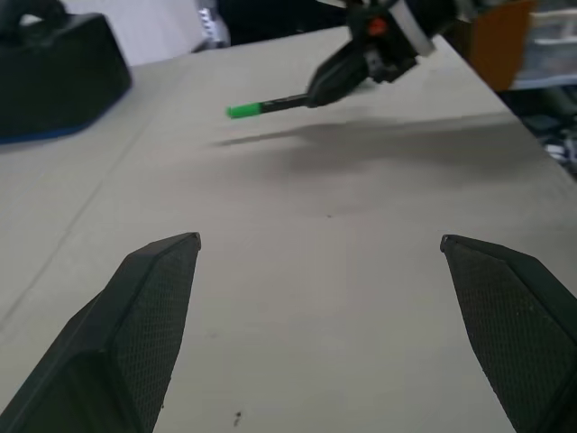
Question: Please tell me the depth of pixel (x=478, y=185) as seen from the camera. [meters] Roughly is fine.
Answer: 0.25 m

Question: what depth is pixel (x=49, y=296) at
[meters] Roughly is fine.
Answer: 0.25 m

Question: whats closer to the camera pixel (x=336, y=96) or pixel (x=82, y=184)
Answer: Pixel (x=336, y=96)

Question: Pick the nearer of pixel (x=292, y=153) and pixel (x=117, y=60).
Answer: Pixel (x=292, y=153)

Question: Based on this photo, what's the distance between pixel (x=292, y=153) and pixel (x=82, y=184) in meters? Roughly is fine.
Answer: 0.22 m

Question: What distance separates pixel (x=308, y=104) from the camera in meters? Roughly is fine.
Answer: 0.32 m

Question: What distance separates pixel (x=117, y=60) from pixel (x=478, y=185) in meters? Roughly is fine.
Answer: 0.54 m

